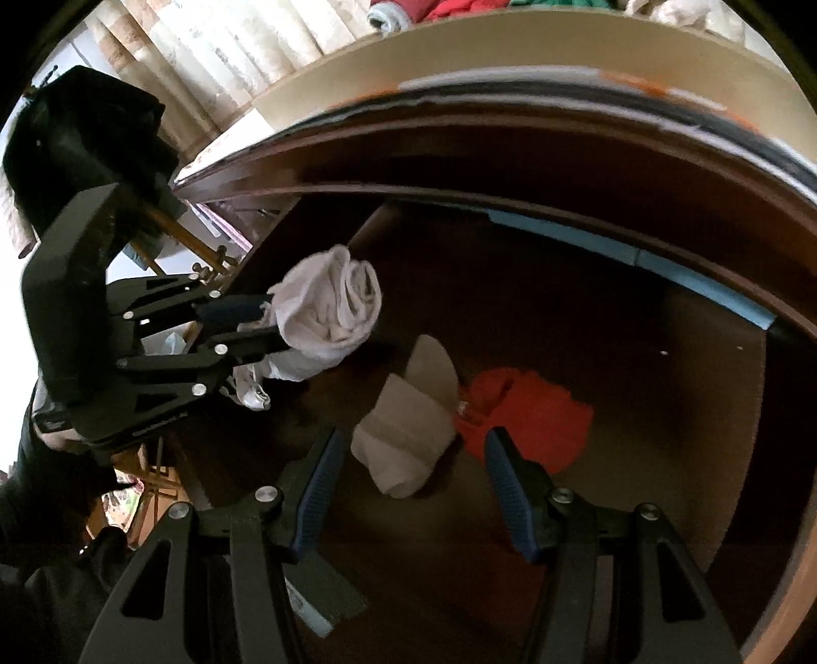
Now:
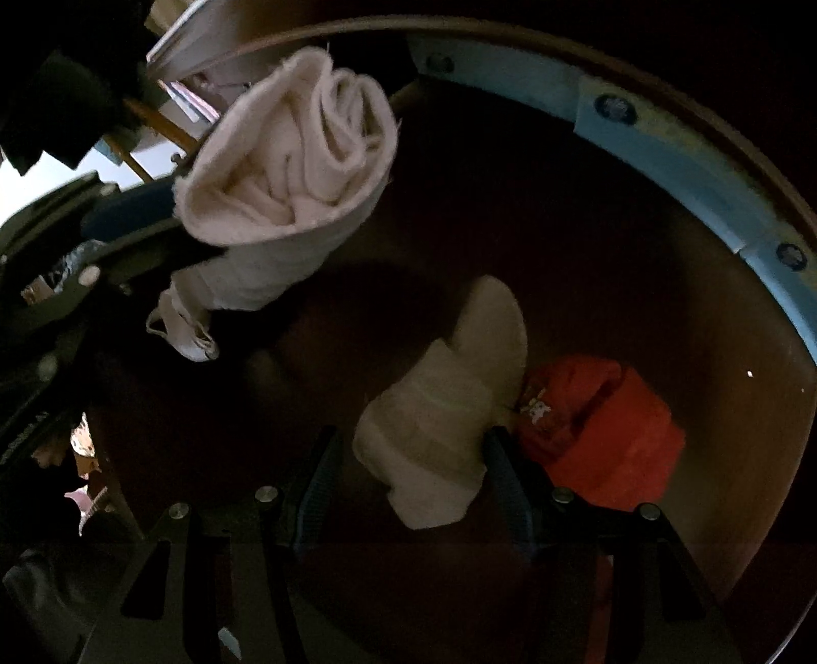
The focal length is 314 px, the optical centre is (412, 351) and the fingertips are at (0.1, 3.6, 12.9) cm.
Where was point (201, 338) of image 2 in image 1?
[260, 394]
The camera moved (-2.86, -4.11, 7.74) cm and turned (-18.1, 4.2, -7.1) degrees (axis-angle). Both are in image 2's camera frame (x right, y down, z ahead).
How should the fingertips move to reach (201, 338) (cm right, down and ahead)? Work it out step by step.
In image 1: (260, 394)
Lens distortion: too large to triangulate
Depth by eye ≈ 12.0 cm
Right of the camera ≈ -9.7 cm
Down from the camera ≈ -0.6 cm
From the fingertips = (right, down, depth) - fingertips = (-9.7, -0.6, 12.0) - (0.1, 3.6, 12.9) = (-9.8, -4.2, -0.9) cm
If I closed now, would that point be between the fingertips? no
